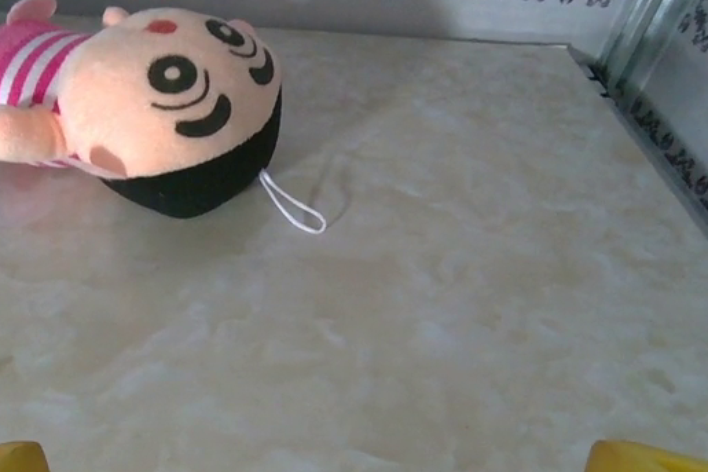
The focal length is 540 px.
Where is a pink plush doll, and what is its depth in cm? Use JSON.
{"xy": [160, 102], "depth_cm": 23.6}
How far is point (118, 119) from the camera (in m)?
0.238
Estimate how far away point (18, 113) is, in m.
0.256
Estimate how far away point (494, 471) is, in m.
0.217
